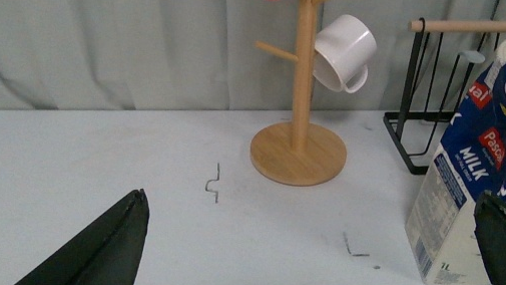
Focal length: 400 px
if the hand moves 20cm straight ahead, does it still fall short of the cup at (344, 45)
Yes.
Is the target, the cup at (344, 45), left or right of where the fingers are?
right
